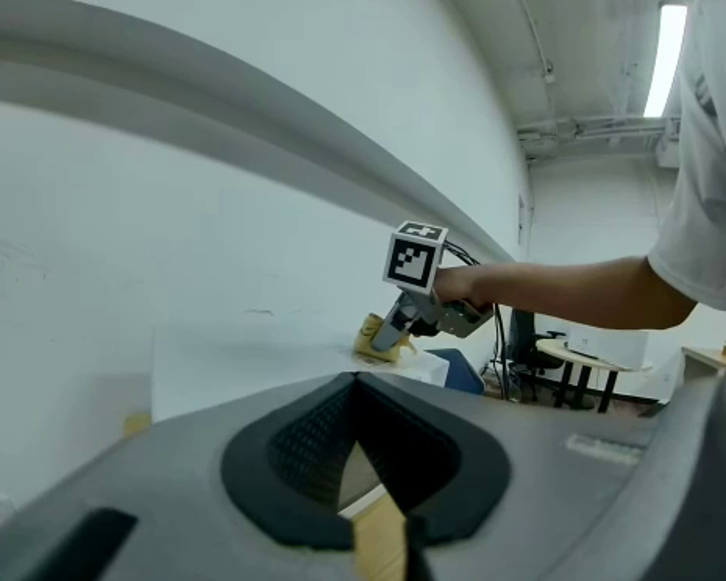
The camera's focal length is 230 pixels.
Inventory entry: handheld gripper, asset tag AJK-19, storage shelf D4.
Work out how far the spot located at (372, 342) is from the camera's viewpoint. About 14.6 inches from the camera.
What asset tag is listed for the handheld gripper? AJK-19
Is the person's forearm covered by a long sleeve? No, it's bare
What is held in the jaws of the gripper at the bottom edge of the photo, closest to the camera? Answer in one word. Nothing
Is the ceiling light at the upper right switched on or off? Switched on
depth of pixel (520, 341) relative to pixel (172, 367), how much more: Looks like 85.0 inches.
